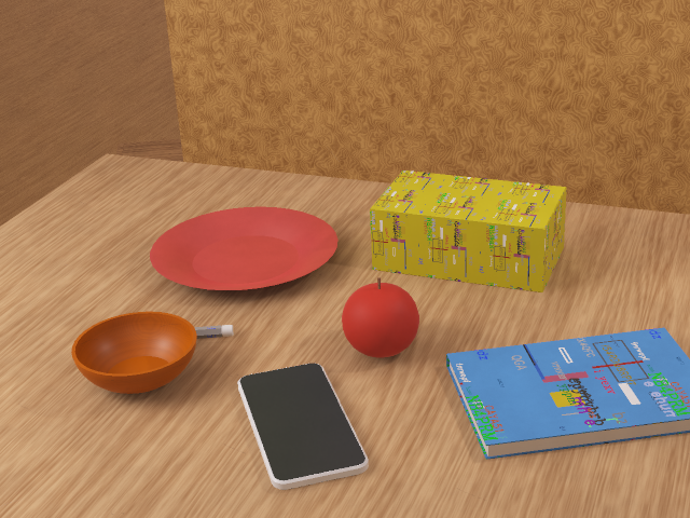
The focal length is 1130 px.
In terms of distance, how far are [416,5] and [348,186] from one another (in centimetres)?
27.3

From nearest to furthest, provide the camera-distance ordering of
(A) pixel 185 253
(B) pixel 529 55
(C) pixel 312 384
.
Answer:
(C) pixel 312 384 → (A) pixel 185 253 → (B) pixel 529 55

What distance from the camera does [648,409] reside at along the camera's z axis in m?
0.855

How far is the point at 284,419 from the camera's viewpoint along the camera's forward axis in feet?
2.874

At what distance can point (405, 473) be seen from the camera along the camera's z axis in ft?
2.696

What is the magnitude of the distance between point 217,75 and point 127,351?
67.0 centimetres

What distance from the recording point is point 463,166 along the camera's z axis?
1.487 meters

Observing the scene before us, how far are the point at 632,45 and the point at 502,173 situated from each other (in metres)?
0.237

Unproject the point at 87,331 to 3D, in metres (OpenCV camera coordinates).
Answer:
(-0.218, 0.062, 0.960)

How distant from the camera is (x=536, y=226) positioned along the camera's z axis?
1.027 metres

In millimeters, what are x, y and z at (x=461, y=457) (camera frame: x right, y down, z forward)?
(87, 147, 836)

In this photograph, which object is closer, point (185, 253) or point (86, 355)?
point (86, 355)

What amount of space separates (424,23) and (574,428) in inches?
28.44

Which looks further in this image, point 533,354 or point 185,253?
point 185,253

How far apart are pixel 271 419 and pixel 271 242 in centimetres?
32.4

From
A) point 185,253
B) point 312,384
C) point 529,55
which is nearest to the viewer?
point 312,384

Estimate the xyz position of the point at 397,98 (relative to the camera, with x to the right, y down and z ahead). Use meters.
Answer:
(0.069, -0.210, 1.478)

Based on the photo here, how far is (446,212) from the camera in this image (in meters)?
1.063

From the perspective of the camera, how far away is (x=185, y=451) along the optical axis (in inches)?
33.81

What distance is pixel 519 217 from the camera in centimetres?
104.5

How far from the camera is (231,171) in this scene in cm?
135.7

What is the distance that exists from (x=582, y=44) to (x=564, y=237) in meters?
0.338

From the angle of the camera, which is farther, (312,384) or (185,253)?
(185,253)
